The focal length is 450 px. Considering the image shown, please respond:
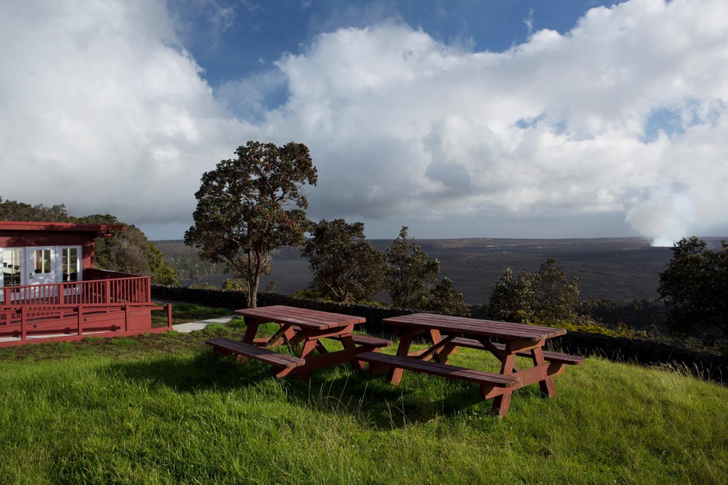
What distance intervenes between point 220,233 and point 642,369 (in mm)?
13228

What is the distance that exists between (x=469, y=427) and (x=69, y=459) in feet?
9.56

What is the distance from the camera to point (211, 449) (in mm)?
3039

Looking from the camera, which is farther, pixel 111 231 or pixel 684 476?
pixel 111 231

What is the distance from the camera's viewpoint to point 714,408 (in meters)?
4.05

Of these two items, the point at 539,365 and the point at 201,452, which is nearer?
the point at 201,452

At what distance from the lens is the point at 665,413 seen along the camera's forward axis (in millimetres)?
3887

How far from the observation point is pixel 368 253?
64.2 ft

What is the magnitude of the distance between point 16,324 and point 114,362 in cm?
623

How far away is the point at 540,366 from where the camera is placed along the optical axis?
14.2 feet

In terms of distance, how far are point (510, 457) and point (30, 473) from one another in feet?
10.2

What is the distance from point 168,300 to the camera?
19844 millimetres

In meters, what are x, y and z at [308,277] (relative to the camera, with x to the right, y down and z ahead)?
(-7.53, 4.74, 60.97)

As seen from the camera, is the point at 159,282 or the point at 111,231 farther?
the point at 159,282

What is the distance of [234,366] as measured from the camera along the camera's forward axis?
16.9 feet

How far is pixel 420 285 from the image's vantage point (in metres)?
21.4

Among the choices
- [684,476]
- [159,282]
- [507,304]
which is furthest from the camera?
[159,282]

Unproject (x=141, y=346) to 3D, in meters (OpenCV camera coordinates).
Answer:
(-4.70, 2.20, 9.49)

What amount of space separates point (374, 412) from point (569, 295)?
2049 centimetres

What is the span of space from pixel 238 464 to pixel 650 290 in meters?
56.3

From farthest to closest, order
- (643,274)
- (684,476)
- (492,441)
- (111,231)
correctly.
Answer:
(643,274)
(111,231)
(492,441)
(684,476)

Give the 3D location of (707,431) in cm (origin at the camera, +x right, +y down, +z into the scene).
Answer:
(263, 145, 344)

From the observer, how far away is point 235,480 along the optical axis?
272cm
